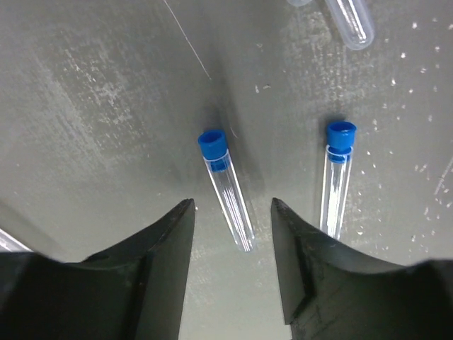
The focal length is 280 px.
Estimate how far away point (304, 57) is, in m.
0.120
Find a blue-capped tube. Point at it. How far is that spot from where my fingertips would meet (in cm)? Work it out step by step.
Where the fingertips would meet: at (231, 206), depth: about 14.9 cm
Blue-capped tube: at (213, 141), depth: about 12.9 cm
Forward = object depth - fingertip depth = 12.9 - 14.9 = -2.0 cm
Right of the fingertips: about -0.9 cm
Down from the fingertips: about -3.3 cm
Straight-line distance = sqrt(forward^2 + right^2 + down^2) = sqrt((-2.0)^2 + (-0.9)^2 + (-3.3)^2) = 4.0 cm
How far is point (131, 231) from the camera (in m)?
0.175
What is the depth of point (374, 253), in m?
0.200
